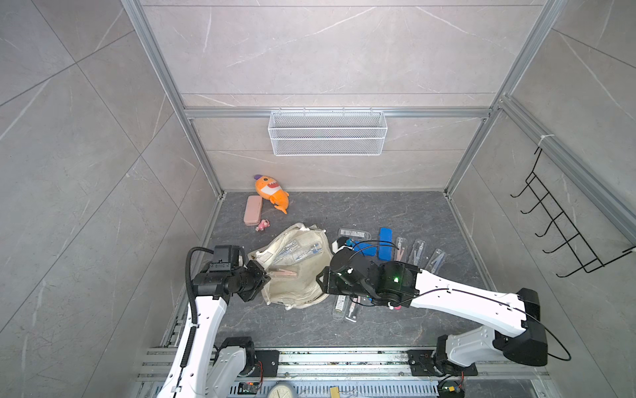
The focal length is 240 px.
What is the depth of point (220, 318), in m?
0.500
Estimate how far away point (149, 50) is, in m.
0.763
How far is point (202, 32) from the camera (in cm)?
75.1
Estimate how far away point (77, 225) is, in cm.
55.2
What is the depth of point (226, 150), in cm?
108.1
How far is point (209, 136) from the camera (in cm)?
102.4
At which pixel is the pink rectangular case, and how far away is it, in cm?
(253, 210), 112.6 cm
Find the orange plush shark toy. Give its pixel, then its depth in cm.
(268, 188), 112.9 cm
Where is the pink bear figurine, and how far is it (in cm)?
(264, 224), 107.2 cm
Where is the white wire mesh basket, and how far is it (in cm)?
(324, 136), 90.1 cm
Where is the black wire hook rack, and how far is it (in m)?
(589, 261), 0.590 m
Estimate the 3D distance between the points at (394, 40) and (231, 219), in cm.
94.1
